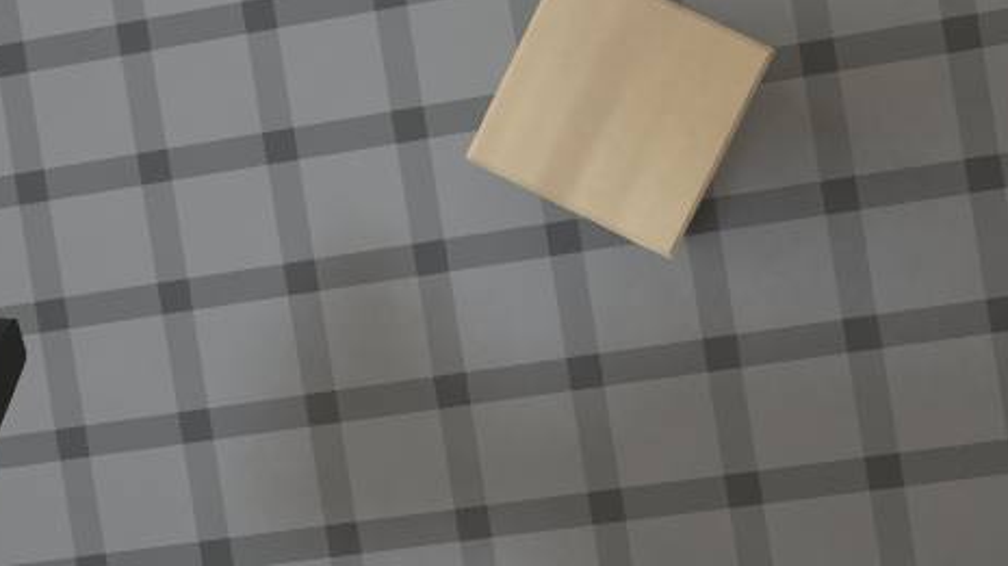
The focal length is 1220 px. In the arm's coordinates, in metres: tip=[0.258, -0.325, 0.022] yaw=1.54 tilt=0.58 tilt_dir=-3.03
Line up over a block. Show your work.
Block: at (618, 105)
Spot straight below the gripper: (632, 270)
Error right in the picture ≈ -0.002 m
Error up in the picture ≈ 0.021 m
Picture right, in the arm's axes = (cos(yaw), sin(yaw)) = (cos(1.54), sin(1.54)) = (0.031, 1.000)
Picture up, in the arm's axes = (-sin(yaw), cos(yaw)) = (-1.000, 0.031)
Move = error right * picture right + error up * picture up = -0.002 * (0.031, 1.000) + 0.021 * (-1.000, 0.031) = (-0.021, -0.001) m
Goal = tip + move = (0.258, -0.325) + (-0.021, -0.001) = (0.237, -0.326) m
Length of the move = sqrt((-0.021)^2 + (-0.001)^2) = 0.021 m
Lined up before the move (within 0.02 m)? 0.021 >= 0.02, so no
